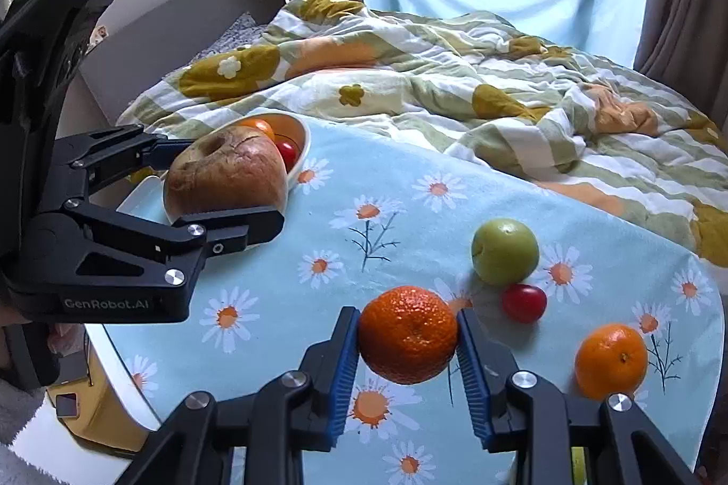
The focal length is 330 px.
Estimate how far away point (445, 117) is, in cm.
72.3
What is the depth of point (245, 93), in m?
0.84
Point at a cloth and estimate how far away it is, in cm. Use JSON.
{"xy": [352, 245], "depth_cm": 30.4}
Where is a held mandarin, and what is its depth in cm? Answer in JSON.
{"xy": [409, 334], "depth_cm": 10.9}
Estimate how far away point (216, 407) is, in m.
0.07
